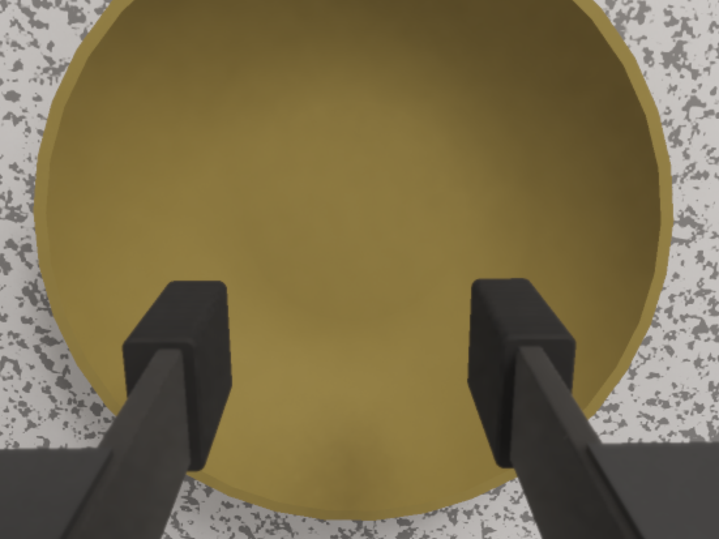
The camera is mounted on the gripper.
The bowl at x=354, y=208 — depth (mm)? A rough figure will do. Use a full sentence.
Relative to the camera, the bowl at x=354, y=208 sits at a depth of 218 mm.
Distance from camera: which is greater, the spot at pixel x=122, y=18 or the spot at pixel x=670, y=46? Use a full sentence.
Of the spot at pixel x=122, y=18 and the spot at pixel x=670, y=46, the one with the larger depth is the spot at pixel x=670, y=46.
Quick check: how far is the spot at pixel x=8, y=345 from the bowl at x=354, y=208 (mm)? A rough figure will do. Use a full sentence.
The estimated distance from the bowl at x=354, y=208 to the spot at pixel x=8, y=345 is 113 mm.
